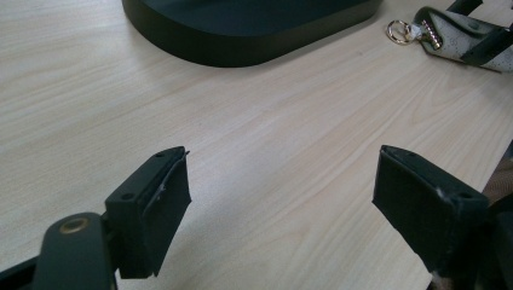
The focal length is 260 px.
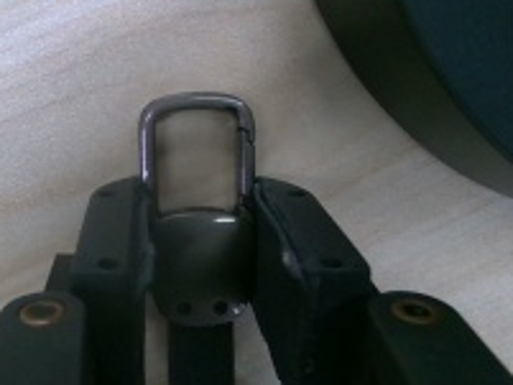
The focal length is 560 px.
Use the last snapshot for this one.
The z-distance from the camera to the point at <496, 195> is 120 mm.
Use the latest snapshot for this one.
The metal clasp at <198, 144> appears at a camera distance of 102 mm.
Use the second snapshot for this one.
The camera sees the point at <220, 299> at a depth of 90 mm.
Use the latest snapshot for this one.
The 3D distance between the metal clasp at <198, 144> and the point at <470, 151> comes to 45 mm.
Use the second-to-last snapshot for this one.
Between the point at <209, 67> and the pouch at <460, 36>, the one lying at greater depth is the pouch at <460, 36>.
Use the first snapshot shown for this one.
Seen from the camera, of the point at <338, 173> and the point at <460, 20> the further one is the point at <460, 20>.
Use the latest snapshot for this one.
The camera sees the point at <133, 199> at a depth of 83 mm.
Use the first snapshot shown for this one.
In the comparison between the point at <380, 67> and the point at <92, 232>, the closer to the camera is the point at <92, 232>.
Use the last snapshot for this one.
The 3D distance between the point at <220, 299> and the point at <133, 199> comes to 22 mm.
